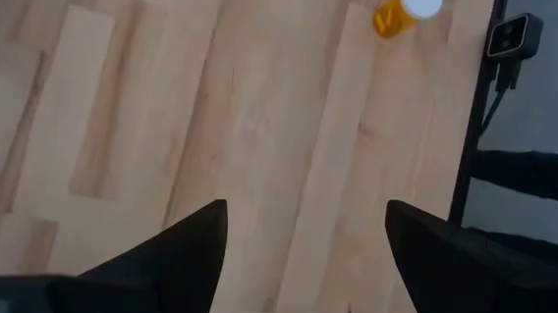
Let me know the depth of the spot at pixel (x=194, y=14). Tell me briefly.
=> I'd say 0.331m.
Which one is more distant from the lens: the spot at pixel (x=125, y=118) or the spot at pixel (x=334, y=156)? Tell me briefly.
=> My answer is the spot at pixel (x=334, y=156).
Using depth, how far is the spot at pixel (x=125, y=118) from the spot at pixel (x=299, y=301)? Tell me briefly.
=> approx 0.271m
